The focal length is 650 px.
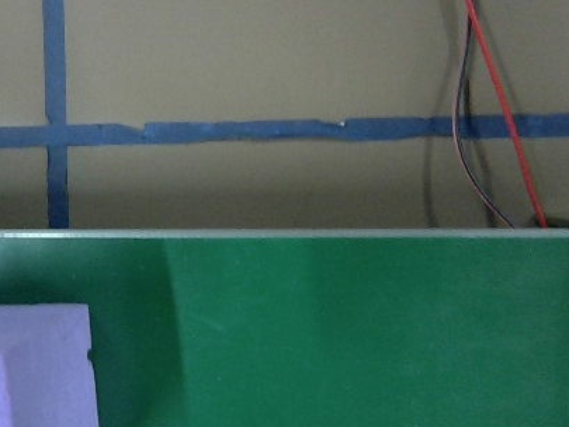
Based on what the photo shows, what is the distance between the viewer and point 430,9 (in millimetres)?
283

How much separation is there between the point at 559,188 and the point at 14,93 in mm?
246

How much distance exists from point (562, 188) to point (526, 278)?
85 mm

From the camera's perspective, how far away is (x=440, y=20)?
282 millimetres

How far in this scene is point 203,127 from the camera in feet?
0.95

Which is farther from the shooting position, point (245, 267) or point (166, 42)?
point (166, 42)

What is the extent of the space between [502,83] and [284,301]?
13.8 centimetres

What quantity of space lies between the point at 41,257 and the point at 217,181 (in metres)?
0.09

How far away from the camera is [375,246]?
21.8cm

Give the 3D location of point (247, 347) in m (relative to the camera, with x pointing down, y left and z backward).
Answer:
(0.046, 0.013, -0.222)

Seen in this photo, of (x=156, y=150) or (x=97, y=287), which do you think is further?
(x=156, y=150)

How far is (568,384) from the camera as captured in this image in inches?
8.55

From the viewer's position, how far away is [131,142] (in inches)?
11.55

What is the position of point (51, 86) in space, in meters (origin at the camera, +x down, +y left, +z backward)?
(-0.059, 0.108, -0.294)

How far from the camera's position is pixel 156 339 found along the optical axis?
0.22m

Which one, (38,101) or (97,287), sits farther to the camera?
(38,101)

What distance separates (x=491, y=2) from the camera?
0.28 m

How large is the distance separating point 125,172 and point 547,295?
181 millimetres

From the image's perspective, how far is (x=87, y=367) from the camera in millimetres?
223

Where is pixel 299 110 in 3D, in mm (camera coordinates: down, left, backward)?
(-45, -6, -288)

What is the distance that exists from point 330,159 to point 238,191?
4.3cm
